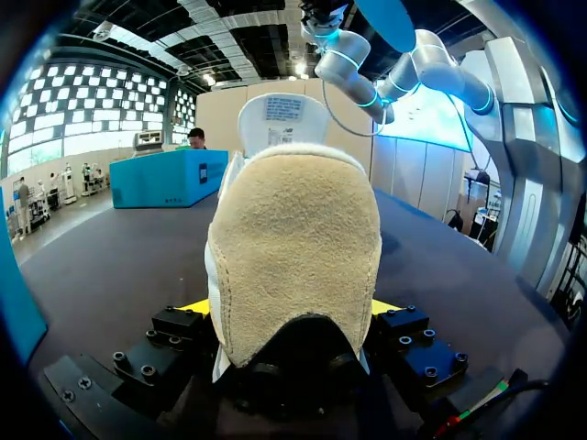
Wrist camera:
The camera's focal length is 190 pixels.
What is the distance between the camera and pixel 210,127?
2.30 metres
How far from the camera would you say pixel 182,100 is?
4.84 metres
At what distance from the camera does pixel 329,137 appear?
2.05 metres
Ranking pixel 197,240 and pixel 182,82 by distance from the camera, which comes out farther?
Pixel 182,82
What depth does the camera see pixel 227,132 at?
2.31 metres
Given 0.97 metres, is pixel 232,113 nearer the camera than that?
No
